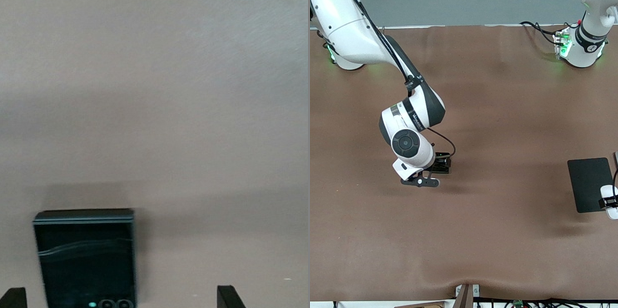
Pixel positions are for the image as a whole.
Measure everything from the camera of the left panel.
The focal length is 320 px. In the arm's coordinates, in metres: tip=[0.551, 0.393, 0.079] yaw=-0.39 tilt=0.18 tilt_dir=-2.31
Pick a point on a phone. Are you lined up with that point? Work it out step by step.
Phone: at (85, 261)
Where the gripper would land: (132, 235)
Gap right in the picture ≈ -0.035 m
Gap up in the picture ≈ -0.021 m
Picture right, in the arm's axes = (cos(yaw), sin(yaw)) = (cos(-0.39), sin(-0.39)) = (0.925, -0.380)
Picture up, in the arm's axes = (-sin(yaw), cos(yaw)) = (0.380, 0.925)
Move = gap right × picture right + gap up × picture up = -0.035 × (0.925, -0.380) + (-0.021) × (0.380, 0.925) = (-0.040, -0.006) m
Goal = tip + move = (0.551, 0.393) + (-0.040, -0.006) = (0.511, 0.387) m
Distance to move = √((-0.040)² + (-0.006)²) = 0.040 m
Lined up (within 0.02 m)? 0.040 ≥ 0.02, so no
